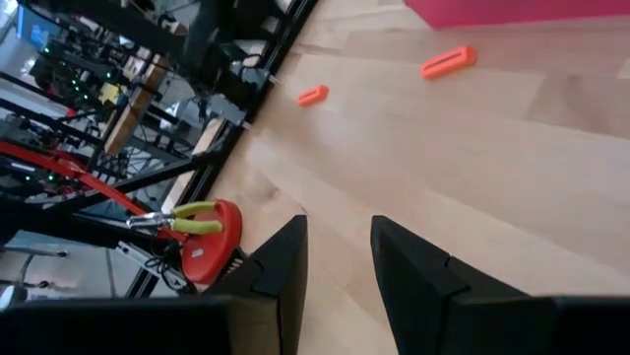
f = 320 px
How far away is the orange eraser @ [460, 58] from the hand's fingertips in millimetres? Return JSON. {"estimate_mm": 320}
